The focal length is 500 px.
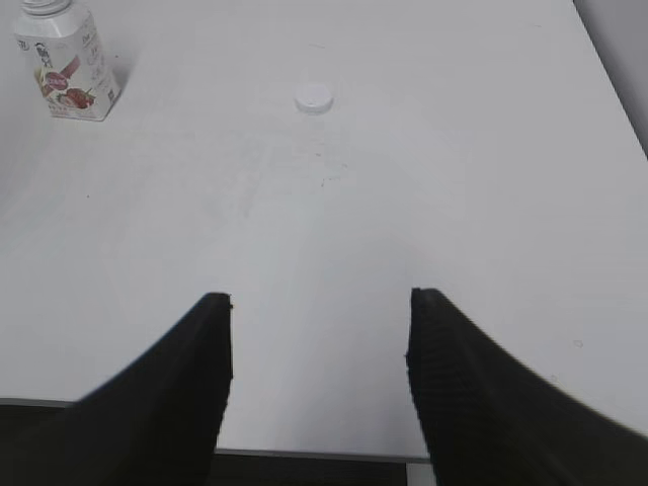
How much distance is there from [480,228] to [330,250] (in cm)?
13.3

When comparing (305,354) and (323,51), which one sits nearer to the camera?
(305,354)

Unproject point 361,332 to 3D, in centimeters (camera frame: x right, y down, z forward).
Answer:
(2.7, 8.1, 37.5)

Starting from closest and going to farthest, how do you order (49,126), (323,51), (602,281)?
(602,281) → (49,126) → (323,51)

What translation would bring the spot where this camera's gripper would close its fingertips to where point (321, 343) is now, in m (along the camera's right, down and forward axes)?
(-0.002, 0.063, 0.247)

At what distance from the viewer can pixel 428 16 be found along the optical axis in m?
0.630

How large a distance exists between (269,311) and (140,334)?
9.6 centimetres

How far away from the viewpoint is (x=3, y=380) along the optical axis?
34.8 cm

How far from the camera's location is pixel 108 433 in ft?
0.215

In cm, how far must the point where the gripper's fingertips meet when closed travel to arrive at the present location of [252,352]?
25.7

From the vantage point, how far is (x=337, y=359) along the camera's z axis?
0.361 meters

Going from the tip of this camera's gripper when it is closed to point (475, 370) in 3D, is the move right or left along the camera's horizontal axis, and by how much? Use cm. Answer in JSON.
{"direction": "right", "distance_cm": 2.6}

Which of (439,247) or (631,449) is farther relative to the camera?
(439,247)

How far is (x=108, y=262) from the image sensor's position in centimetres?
40.7

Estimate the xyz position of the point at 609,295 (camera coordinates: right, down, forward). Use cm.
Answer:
(22.5, 5.6, 39.9)

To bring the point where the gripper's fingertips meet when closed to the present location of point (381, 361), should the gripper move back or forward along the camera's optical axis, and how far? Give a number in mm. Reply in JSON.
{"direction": "forward", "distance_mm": 240}

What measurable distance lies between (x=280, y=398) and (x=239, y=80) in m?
0.351

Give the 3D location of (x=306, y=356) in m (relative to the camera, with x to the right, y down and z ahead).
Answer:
(-0.015, 0.096, 0.362)

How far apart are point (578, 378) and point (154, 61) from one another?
519 mm

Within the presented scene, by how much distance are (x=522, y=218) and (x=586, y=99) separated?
194 millimetres

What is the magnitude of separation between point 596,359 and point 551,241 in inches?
4.13

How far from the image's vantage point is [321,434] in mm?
331

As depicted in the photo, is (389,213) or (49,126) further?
(49,126)

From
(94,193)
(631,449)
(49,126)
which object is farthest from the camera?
(49,126)

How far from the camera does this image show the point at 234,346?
36.6cm

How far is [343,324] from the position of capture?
37.8cm

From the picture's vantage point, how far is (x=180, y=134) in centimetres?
49.7
